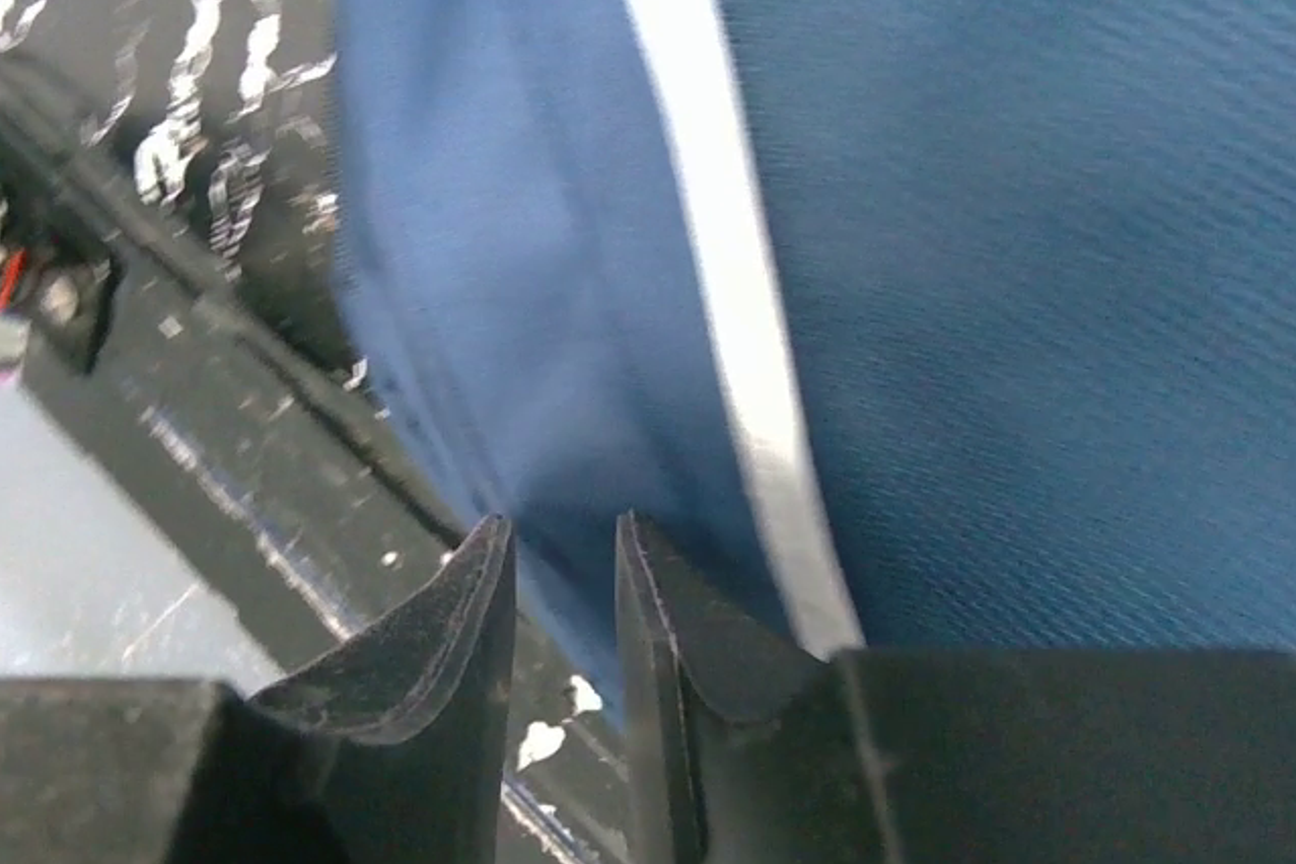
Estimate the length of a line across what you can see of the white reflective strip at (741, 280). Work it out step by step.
Physical span ≈ 1.2 cm
Opposite edges: (701, 291), (776, 272)
Apparent span = √((776 - 701)² + (291 - 272)²) = 77 px
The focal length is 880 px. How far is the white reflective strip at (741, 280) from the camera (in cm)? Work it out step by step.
Distance = focal length × physical span / apparent span = 880 × 1.2 / 77 = 13.7 cm
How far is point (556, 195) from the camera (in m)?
0.16
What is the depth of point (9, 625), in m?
0.54
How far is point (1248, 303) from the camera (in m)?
0.11
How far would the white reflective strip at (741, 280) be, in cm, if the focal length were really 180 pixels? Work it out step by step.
Distance = focal length × physical span / apparent span = 180 × 1.2 / 77 = 2.8 cm
